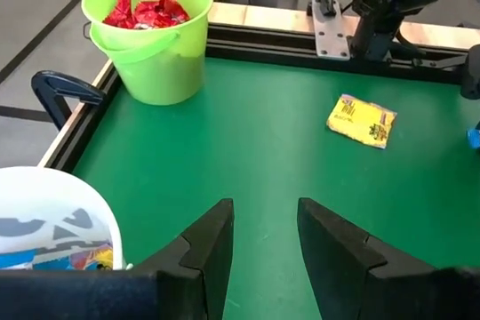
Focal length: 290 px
claw alignment to the lime green bucket @ (148, 48)	4.4 inches to the left and 2.6 inches up.
the white bucket @ (33, 213) sideways distance from gripper	6.6 inches to the left.
axial distance tip to the lime green bucket @ (148, 48)	9.0 inches.
the white bucket @ (33, 213) depth along approach from the gripper tips	3.6 inches.
